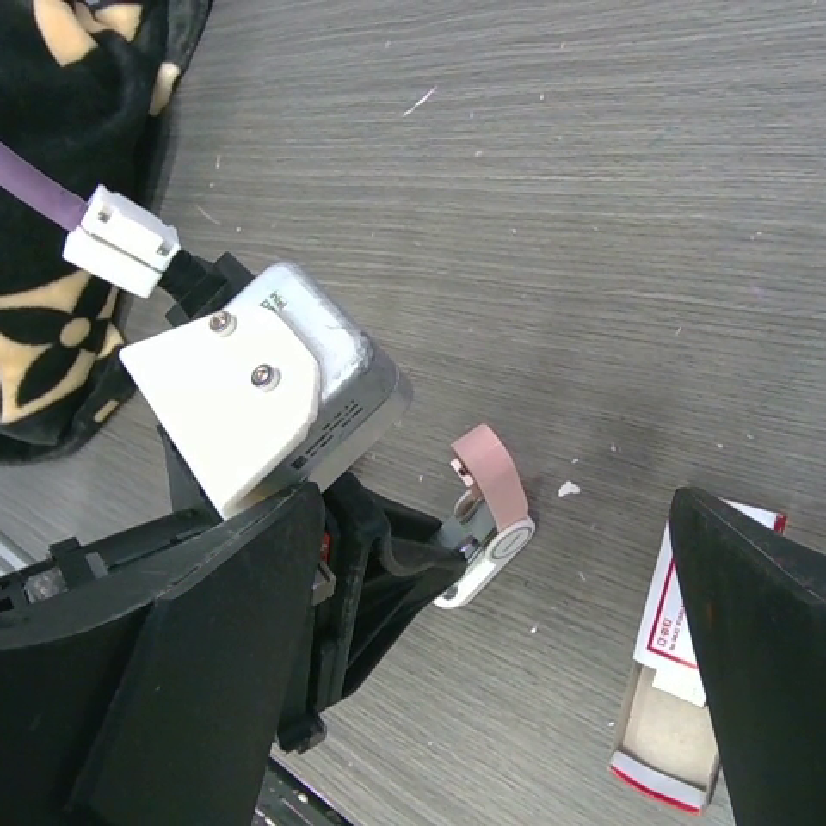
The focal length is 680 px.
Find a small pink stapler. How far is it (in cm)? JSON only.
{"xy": [491, 525], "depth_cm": 28.8}
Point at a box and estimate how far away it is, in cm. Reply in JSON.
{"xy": [663, 752], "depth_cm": 25.6}
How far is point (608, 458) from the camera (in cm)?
28.9
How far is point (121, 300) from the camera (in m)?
0.525
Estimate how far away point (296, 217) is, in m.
0.425
